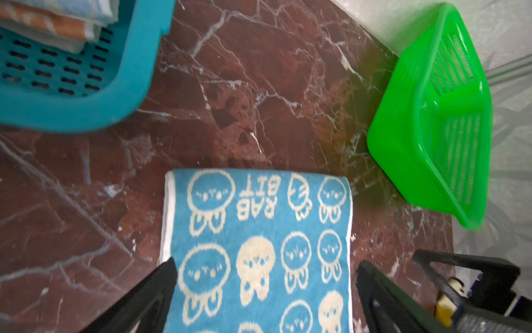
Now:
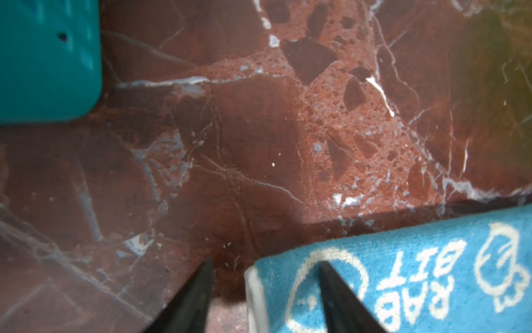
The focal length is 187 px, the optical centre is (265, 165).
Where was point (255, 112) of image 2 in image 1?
[193, 135]
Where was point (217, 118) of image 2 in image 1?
[172, 134]
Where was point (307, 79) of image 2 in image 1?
[221, 126]
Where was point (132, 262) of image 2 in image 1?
[105, 199]
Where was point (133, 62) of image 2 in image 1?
hidden
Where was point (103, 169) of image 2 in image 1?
[101, 145]
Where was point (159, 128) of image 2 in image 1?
[139, 132]
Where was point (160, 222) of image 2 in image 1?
[128, 180]
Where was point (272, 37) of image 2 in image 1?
[207, 104]
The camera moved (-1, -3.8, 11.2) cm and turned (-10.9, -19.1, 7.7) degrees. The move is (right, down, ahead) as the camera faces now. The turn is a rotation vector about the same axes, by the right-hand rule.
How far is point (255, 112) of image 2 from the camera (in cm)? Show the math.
In image 1: (193, 135)
Lens distortion: small
Without the rotation = (193, 135) rotated by (10.9, 19.1, -7.7) degrees = (251, 106)
Parallax in y = 106 - 112 = -6 px, too small to triangulate
Depth ~ 10.1 cm
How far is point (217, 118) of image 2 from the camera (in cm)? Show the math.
In image 1: (172, 134)
Lens distortion: small
Without the rotation = (172, 134) rotated by (10.9, 19.1, -7.7) degrees = (233, 109)
Parallax in x = 233 - 217 = 16 px
Pixels from centre = 233 - 265 = -32 px
Depth = (focal length * move right - pixels from centre * move ahead) / parallax = (187 * (-1) - (-32) * 11.2) / 16 = (-187 - (-358.4)) / 16 = 171.4 / 16 = 10.7 cm
